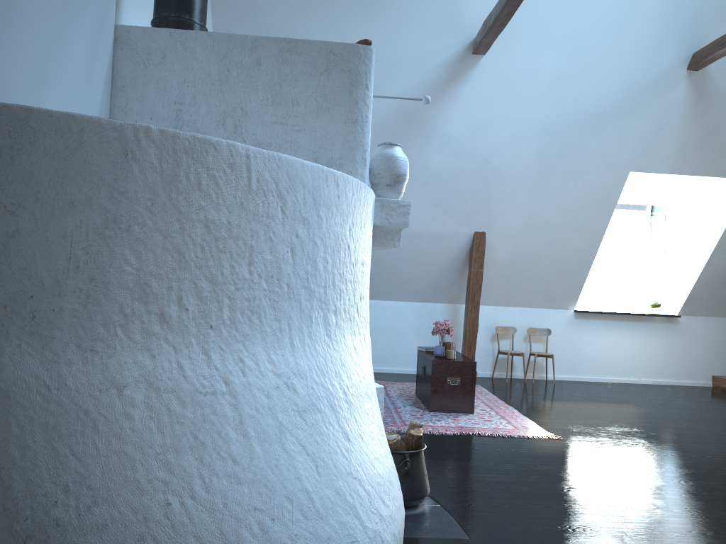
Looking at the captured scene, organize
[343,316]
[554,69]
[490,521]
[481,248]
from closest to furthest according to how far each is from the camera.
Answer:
[343,316]
[490,521]
[554,69]
[481,248]

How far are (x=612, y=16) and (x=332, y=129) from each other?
435cm

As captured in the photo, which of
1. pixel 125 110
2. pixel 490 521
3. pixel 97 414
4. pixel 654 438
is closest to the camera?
pixel 97 414

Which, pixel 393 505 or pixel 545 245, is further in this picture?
pixel 545 245

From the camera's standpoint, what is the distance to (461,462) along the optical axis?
168 inches

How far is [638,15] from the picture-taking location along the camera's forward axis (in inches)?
236

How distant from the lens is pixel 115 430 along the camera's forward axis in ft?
5.18

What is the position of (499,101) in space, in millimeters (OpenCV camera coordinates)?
(1419, -1773, 6539)

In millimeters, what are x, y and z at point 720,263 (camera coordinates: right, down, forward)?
(4543, -104, 7986)

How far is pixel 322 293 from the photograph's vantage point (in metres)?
2.20

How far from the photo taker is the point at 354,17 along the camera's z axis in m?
5.97

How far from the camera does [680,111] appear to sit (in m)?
6.63

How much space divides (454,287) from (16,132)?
6.95m

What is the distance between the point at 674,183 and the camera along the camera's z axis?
7667mm

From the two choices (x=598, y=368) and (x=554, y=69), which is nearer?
(x=554, y=69)

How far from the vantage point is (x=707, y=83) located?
6443mm

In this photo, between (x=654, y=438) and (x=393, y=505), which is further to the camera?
(x=654, y=438)

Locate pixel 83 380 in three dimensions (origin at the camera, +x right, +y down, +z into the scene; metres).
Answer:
(-0.71, 0.27, 1.59)

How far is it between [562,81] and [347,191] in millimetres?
4849

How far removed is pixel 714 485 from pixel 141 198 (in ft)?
13.2

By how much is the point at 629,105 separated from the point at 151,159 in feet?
20.0

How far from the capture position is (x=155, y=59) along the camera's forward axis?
2.87 m

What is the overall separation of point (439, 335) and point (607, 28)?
344 centimetres
